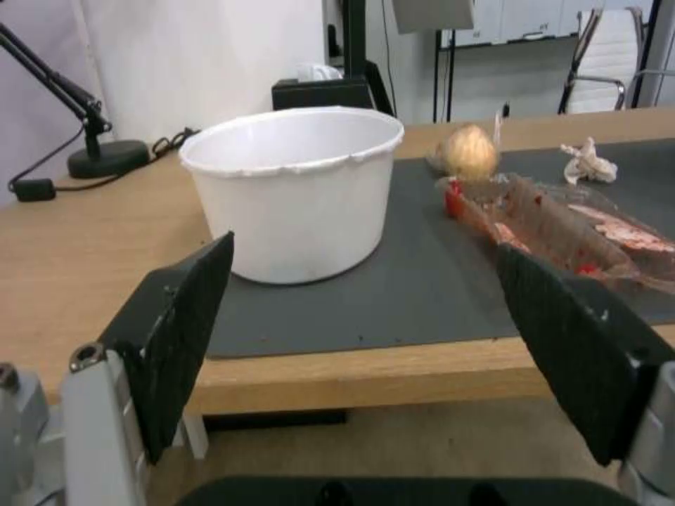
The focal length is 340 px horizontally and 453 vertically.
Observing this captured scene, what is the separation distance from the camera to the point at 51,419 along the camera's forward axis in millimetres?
75

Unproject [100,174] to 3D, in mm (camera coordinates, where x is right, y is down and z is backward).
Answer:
(-443, -113, -635)

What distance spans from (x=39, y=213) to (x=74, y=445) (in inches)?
24.43

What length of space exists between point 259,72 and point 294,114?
16.00 inches

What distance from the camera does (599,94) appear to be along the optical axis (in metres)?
2.040

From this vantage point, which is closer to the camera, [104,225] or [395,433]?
[104,225]

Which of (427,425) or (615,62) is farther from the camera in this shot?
(615,62)

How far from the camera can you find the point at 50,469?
7.0cm

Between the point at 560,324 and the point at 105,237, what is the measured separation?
0.503 metres

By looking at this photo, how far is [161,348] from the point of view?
0.081 meters

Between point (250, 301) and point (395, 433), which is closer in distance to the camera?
point (250, 301)

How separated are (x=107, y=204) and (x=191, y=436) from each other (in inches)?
31.20

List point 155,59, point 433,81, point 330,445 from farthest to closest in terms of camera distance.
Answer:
point 433,81 → point 330,445 → point 155,59

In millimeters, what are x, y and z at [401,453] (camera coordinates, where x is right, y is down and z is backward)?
(208, 481, -1092)

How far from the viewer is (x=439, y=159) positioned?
0.550 m

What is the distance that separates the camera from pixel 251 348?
10.47 inches

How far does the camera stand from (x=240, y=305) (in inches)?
12.08

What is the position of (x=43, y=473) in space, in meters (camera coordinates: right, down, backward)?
(-0.060, 0.034, -0.070)

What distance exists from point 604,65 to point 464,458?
2296 millimetres

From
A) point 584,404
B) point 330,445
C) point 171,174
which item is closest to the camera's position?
point 584,404

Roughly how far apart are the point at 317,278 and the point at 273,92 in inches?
18.64

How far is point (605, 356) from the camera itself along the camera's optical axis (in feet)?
0.249

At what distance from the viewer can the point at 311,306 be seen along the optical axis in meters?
0.301
